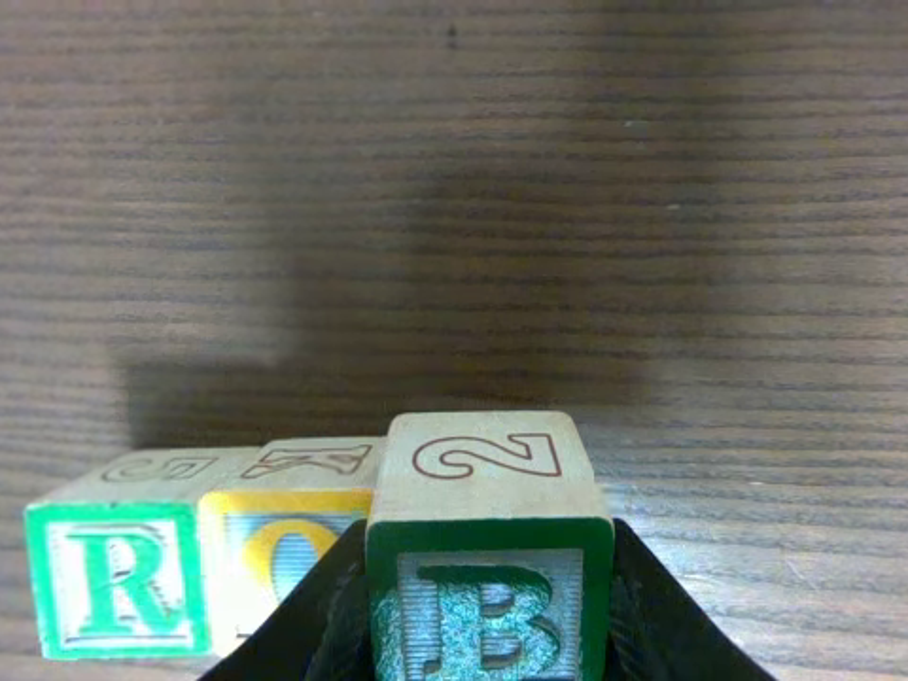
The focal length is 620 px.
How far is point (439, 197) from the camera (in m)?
0.121
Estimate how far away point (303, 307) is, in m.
0.125
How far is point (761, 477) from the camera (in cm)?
12.5
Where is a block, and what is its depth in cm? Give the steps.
Location: (492, 540)
Endpoints: (367, 546), (611, 546)
Apparent span = 611 − 367 = 244 px
True span ≈ 2.9 cm
Depth = focal length × true span / apparent span = 620 × 2.9 / 244 = 7.4 cm
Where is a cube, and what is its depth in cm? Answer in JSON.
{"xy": [114, 547], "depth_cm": 10.0}
